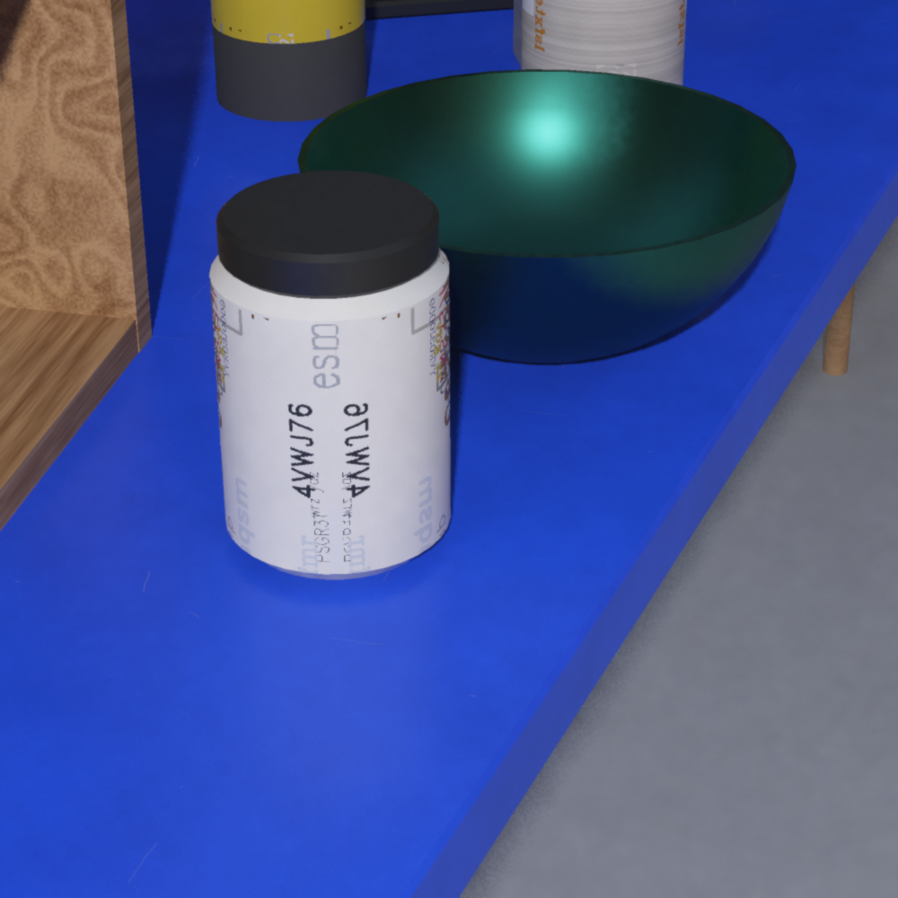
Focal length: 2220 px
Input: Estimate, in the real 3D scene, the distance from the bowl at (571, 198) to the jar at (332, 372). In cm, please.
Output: around 29.1 cm
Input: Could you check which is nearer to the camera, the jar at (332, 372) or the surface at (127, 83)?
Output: the jar at (332, 372)
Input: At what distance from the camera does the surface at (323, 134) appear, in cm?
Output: around 89.5 cm
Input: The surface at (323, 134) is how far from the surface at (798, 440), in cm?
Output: around 158.0 cm
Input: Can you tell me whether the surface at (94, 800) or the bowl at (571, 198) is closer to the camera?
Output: the surface at (94, 800)
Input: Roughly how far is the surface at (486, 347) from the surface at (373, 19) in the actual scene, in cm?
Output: around 43.9 cm
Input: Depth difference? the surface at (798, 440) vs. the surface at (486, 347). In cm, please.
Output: around 157.3 cm
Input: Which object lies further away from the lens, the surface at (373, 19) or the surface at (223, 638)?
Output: the surface at (373, 19)
